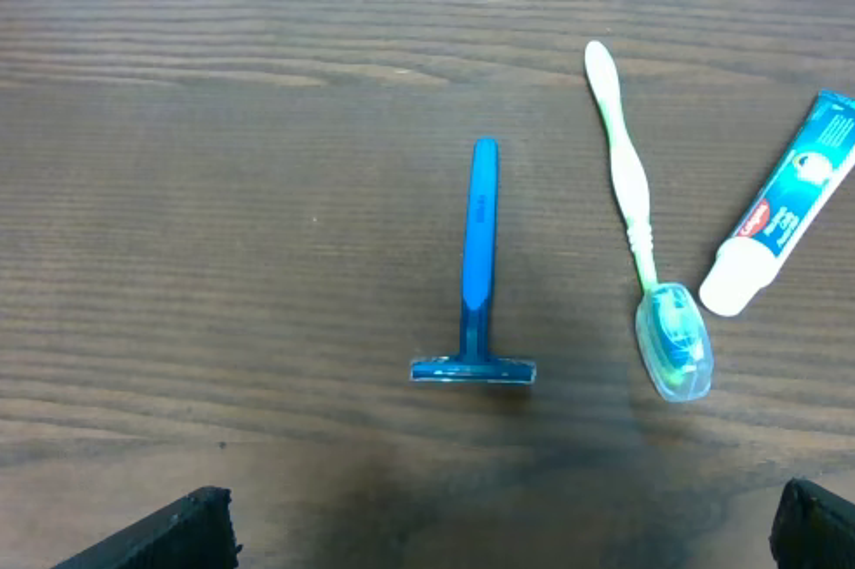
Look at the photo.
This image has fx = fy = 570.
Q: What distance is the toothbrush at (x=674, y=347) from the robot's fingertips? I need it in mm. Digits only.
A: 109
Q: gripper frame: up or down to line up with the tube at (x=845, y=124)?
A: up
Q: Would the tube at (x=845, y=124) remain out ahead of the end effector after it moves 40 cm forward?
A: No
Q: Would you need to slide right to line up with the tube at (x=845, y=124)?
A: Yes
